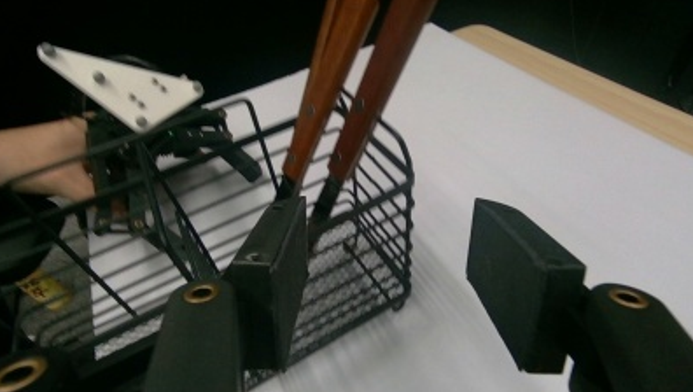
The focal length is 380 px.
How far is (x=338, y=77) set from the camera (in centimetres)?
18.5

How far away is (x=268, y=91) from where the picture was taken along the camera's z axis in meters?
0.48

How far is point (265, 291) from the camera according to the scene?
0.235 feet

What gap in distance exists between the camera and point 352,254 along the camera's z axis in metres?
0.29

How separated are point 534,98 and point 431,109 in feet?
0.37

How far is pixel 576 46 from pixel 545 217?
4.559ft

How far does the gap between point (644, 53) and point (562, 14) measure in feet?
0.97

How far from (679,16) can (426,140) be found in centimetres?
129.8

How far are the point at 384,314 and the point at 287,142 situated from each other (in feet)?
0.74

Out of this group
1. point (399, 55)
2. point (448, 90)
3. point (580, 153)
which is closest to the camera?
point (399, 55)

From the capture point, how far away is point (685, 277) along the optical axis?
0.26m

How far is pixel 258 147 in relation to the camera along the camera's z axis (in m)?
0.42

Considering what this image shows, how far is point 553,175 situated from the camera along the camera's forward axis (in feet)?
1.09

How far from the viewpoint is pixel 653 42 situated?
3.998 ft

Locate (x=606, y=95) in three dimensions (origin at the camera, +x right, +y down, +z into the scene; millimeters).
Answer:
(305, -118, 439)

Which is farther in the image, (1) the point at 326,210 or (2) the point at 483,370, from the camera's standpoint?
(2) the point at 483,370

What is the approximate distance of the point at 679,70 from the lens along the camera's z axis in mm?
1237

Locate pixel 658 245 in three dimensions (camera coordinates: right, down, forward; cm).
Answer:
(23.0, 3.7, 27.5)

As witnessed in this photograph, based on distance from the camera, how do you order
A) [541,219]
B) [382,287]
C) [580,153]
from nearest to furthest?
[382,287] < [541,219] < [580,153]

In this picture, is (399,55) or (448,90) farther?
(448,90)

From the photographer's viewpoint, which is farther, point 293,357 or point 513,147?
point 513,147

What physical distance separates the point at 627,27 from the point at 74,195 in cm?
158.1

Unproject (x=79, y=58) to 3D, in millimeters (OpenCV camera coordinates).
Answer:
(-166, -86, 237)
